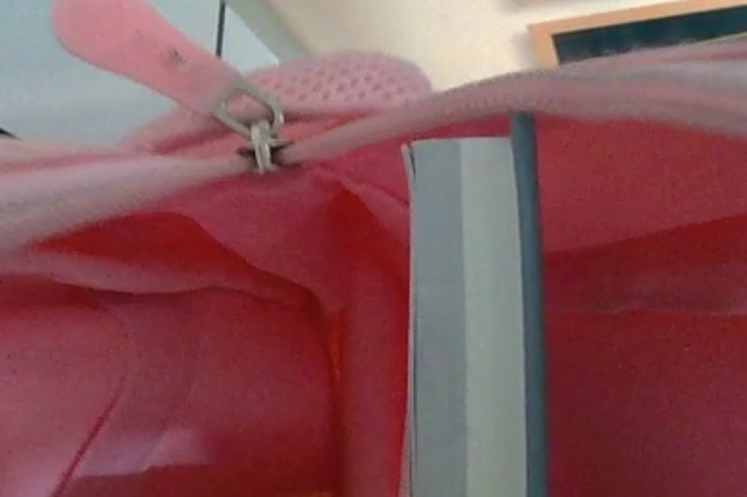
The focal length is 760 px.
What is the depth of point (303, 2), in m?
0.351
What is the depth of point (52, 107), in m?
0.200
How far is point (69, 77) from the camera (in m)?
0.207
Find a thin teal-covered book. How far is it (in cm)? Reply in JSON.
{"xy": [469, 328], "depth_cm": 6.5}
